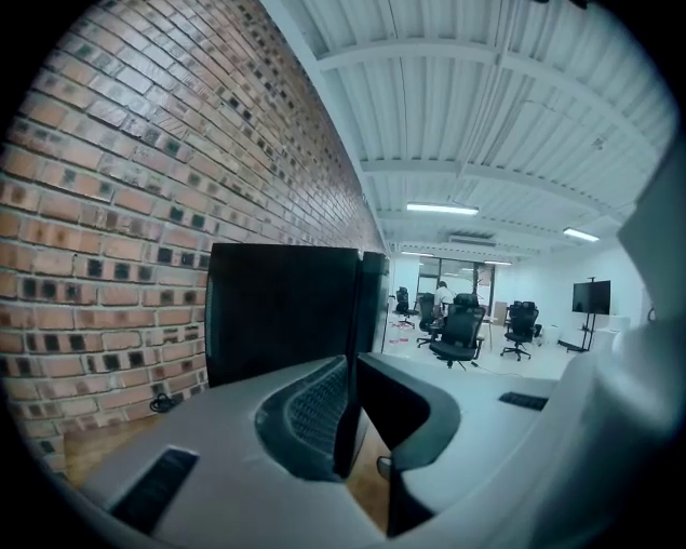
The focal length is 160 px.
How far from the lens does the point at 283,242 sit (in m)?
0.851

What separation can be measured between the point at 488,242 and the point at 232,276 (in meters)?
5.495

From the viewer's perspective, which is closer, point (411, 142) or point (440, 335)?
point (411, 142)

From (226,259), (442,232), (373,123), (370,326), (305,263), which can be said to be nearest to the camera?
(370,326)

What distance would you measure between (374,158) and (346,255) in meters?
2.498

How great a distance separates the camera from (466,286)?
417.1 centimetres

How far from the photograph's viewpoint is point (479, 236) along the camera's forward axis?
3.723 metres

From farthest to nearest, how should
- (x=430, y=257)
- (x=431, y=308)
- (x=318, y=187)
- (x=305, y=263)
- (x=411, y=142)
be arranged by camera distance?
(x=430, y=257) > (x=431, y=308) > (x=411, y=142) > (x=318, y=187) > (x=305, y=263)

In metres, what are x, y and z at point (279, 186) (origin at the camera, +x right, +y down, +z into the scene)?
(-0.327, -0.446, 0.743)

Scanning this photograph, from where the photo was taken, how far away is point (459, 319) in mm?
1943

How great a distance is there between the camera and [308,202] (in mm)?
1012

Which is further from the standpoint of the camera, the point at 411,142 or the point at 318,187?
the point at 411,142

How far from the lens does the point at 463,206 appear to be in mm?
2104

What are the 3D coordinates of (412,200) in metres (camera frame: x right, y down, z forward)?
(1.424, -1.527, 3.039)

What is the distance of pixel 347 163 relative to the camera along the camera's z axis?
1.526 m

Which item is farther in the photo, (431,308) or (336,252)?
(431,308)

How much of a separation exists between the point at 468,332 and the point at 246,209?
258.4cm

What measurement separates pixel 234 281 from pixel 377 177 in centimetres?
285.9

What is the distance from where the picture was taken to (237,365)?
284 millimetres

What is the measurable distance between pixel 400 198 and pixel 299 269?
135.33 inches

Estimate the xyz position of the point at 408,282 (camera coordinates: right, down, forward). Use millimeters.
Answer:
(1994, 254, 4751)

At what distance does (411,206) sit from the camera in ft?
8.193

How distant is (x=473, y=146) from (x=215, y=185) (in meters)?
2.354
